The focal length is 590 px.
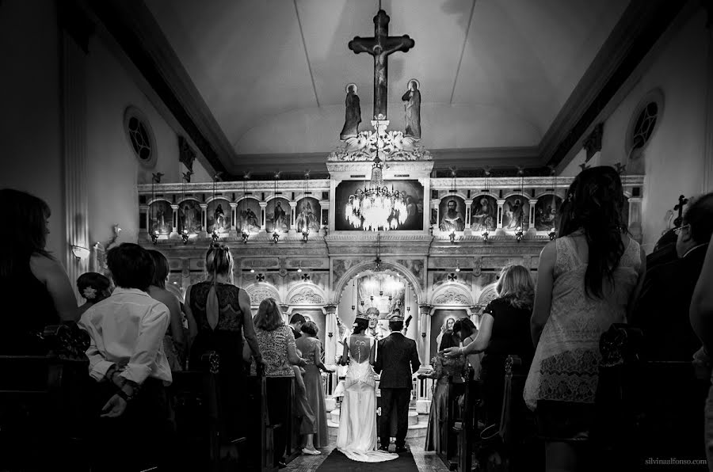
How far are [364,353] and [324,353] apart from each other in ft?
15.9

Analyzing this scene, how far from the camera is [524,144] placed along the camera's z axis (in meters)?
18.1

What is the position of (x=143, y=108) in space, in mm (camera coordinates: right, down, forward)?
(-4866, -2927, 13398)

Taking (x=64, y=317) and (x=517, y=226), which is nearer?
(x=64, y=317)

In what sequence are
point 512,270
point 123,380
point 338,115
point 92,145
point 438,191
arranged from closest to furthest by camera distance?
point 123,380 < point 512,270 < point 92,145 < point 438,191 < point 338,115

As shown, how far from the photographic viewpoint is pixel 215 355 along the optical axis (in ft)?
12.5

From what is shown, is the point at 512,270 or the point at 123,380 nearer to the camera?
the point at 123,380

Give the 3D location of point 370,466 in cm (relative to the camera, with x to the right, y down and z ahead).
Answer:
(18, 294, 748)

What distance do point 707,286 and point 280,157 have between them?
17.8m

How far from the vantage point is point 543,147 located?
17.5m

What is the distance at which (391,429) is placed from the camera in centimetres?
867

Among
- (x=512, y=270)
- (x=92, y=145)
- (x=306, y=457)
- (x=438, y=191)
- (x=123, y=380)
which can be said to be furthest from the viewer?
(x=438, y=191)

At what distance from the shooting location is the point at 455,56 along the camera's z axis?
15.7 meters

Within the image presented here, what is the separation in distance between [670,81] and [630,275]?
9206 millimetres

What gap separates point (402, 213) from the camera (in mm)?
12258

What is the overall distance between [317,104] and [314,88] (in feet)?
3.68

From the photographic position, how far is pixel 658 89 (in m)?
10.8

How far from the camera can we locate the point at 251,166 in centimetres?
1894

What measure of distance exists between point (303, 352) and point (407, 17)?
931cm

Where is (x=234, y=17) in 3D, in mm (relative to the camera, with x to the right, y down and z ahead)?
(-2836, -5057, 13570)

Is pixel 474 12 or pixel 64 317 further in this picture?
pixel 474 12

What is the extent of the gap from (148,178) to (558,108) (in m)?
10.8

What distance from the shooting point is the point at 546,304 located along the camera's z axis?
271 cm
